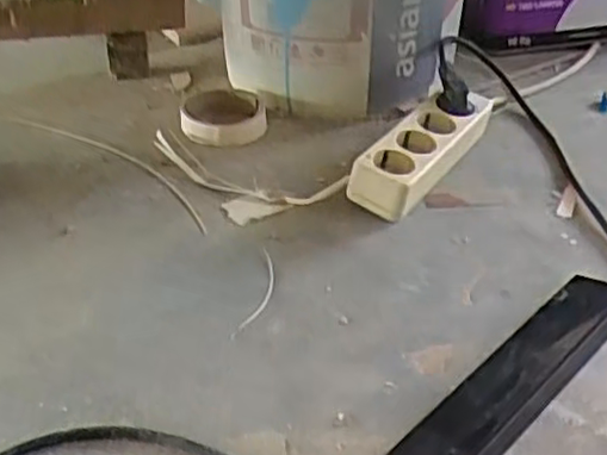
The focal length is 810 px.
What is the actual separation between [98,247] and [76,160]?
0.157 metres

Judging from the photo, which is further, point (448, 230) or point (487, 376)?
point (448, 230)

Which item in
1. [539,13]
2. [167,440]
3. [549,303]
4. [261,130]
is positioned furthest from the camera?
[539,13]

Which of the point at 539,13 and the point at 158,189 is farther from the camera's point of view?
the point at 539,13

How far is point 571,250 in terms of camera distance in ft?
2.236

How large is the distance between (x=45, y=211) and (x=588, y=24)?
671 mm

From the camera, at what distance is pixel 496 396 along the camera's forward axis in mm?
528

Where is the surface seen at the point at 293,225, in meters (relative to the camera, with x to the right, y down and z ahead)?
(-0.008, -0.002, 0.710)

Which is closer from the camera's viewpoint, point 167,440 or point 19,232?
point 167,440

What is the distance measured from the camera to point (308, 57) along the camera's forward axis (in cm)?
84.3

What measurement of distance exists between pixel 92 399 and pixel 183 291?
130 mm

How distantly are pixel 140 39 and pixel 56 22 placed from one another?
0.318 feet

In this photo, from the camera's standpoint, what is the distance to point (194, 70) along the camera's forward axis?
1.011 metres

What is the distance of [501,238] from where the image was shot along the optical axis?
2.298ft

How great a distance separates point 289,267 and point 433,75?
32.9 centimetres

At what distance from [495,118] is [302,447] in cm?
49.6

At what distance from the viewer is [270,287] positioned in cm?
64.5

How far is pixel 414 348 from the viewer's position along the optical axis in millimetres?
582

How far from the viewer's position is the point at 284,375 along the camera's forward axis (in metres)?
0.561

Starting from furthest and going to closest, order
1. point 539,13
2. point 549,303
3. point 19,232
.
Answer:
point 539,13 > point 19,232 > point 549,303

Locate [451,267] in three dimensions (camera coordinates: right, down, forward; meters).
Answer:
(0.118, 0.032, 0.656)

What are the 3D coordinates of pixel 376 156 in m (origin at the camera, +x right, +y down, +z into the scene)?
(0.065, -0.063, 0.723)

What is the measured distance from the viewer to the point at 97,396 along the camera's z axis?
0.543 m
